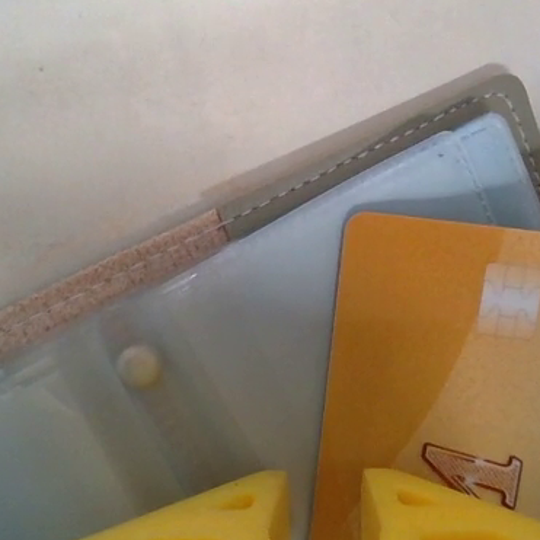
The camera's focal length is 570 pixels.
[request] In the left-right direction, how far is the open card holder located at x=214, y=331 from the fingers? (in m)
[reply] 0.017 meters to the left.
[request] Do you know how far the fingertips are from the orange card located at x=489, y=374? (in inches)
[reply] 1.3 inches.
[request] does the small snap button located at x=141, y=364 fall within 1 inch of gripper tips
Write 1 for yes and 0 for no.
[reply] 0
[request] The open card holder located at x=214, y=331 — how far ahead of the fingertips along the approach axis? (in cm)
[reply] 0.9 centimeters.
